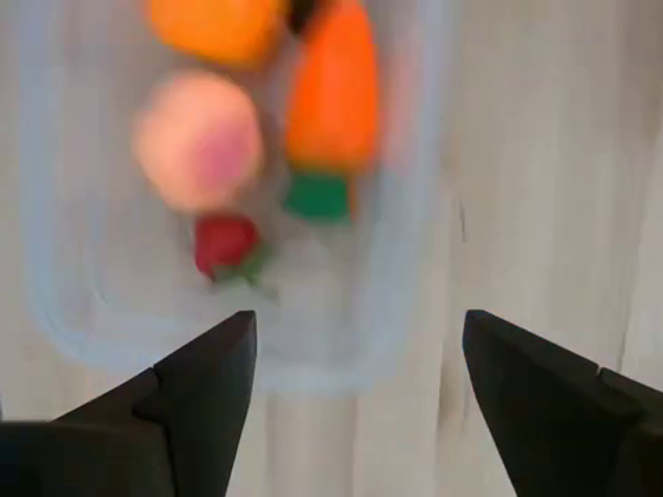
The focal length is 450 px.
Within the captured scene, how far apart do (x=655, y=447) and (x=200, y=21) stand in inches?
6.96

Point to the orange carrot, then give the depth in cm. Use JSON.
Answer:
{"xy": [336, 100], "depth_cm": 17.6}

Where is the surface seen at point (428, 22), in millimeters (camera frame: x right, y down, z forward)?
(45, -104, 205)

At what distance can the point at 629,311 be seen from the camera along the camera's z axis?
0.740 feet

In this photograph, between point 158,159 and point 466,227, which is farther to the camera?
point 466,227

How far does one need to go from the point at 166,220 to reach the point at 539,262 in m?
0.188

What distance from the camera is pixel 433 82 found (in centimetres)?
21.0

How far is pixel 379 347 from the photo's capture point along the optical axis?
0.232m

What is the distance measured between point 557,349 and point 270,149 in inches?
6.47

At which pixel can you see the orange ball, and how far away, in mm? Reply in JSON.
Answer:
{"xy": [221, 21], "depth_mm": 165}

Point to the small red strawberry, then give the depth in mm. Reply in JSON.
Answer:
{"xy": [225, 245], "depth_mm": 198}

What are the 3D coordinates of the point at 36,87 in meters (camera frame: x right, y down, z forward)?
(-0.144, -0.078, 0.214)

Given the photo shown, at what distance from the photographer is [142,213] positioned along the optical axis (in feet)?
0.734

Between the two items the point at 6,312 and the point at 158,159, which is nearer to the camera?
the point at 158,159

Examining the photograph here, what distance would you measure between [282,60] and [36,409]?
229 millimetres

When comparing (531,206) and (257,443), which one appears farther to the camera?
(257,443)

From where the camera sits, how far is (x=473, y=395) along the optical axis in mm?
236

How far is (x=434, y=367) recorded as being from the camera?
0.233 meters

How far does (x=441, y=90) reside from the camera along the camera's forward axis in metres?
0.210

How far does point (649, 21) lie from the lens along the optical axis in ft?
0.665
